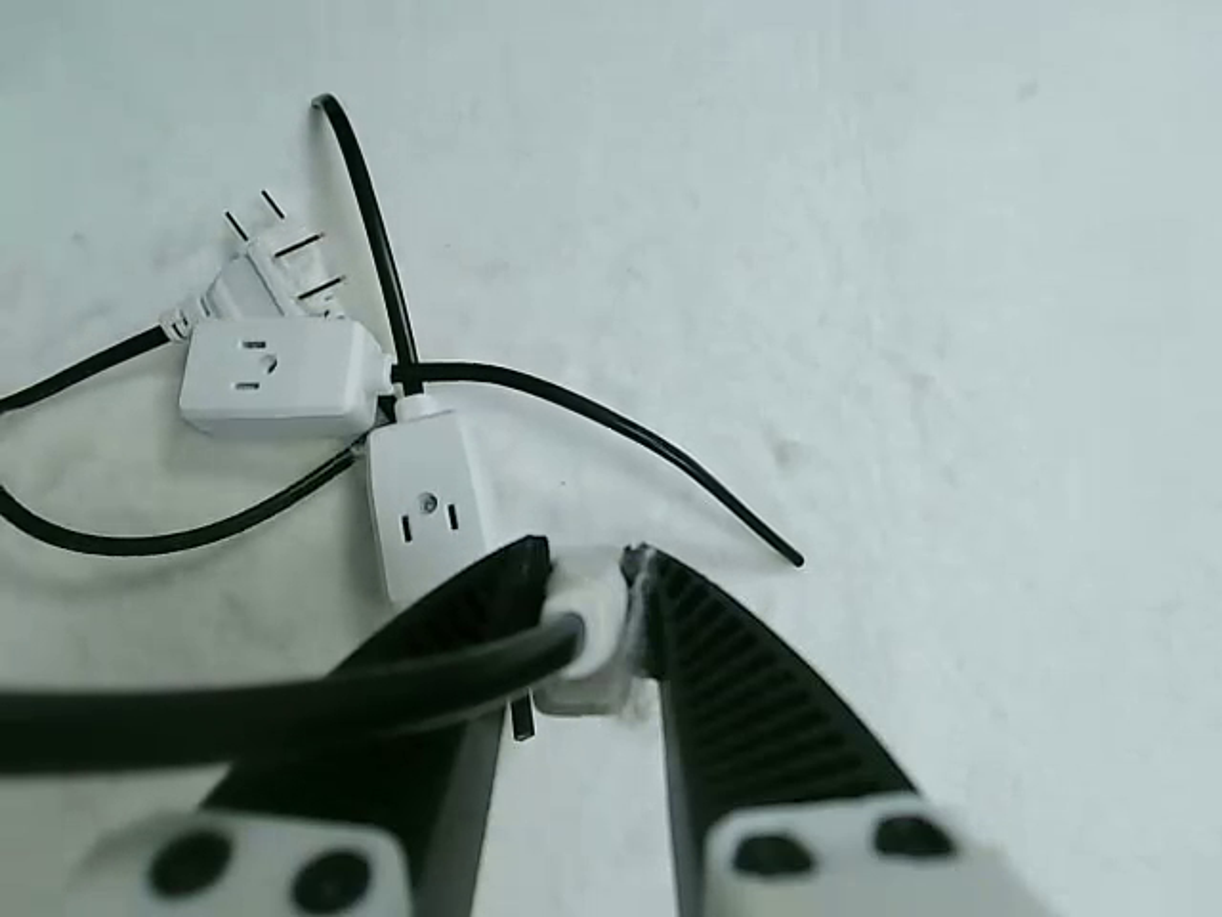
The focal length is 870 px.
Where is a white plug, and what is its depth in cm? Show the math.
Location: (422, 482)
Edges: (374, 508), (477, 488)
Size in the image = √((477 − 374)² + (508 − 488)²) = 105 px
Actual size ≈ 2.7 cm
Distance = focal length × actual size ÷ size in the image = 870 × 2.7 ÷ 105 = 22.4 cm
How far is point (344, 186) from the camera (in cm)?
27.8
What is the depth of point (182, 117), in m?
0.289
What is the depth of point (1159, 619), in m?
0.226
